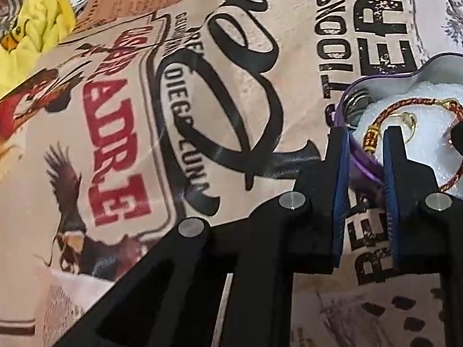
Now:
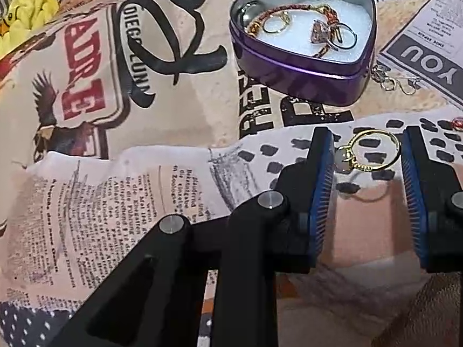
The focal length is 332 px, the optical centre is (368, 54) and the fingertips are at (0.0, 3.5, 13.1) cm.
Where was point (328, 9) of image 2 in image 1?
[456, 104]
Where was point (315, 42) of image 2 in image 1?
[448, 157]
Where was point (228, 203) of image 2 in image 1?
out of view
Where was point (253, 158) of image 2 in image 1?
[383, 312]
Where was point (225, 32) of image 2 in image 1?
[314, 122]
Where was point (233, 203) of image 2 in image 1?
out of view
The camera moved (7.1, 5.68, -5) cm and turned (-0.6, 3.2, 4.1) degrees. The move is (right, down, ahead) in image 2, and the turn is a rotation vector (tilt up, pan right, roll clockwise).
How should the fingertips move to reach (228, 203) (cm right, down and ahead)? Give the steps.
Match in image 1: out of view, so can't triangulate
Estimated depth ≈ 14.4 cm
Right of the camera ≈ -7.1 cm
Down from the camera ≈ 7.5 cm
From the fingertips = (right, down, depth) - fingertips = (-7.1, 7.5, 14.4) - (0.0, 3.5, 13.1) = (-7.1, 4.0, 1.3) cm
Between the fingers? no
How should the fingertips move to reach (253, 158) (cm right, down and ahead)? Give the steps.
Match in image 1: (383, 312)
Lens distortion: too large to triangulate
Estimated depth ≈ 16.6 cm
Right of the camera ≈ -6.3 cm
Down from the camera ≈ 5.7 cm
From the fingertips = (right, down, depth) - fingertips = (-6.3, 5.7, 16.6) - (0.0, 3.5, 13.1) = (-6.3, 2.2, 3.5) cm
Between the fingers? no
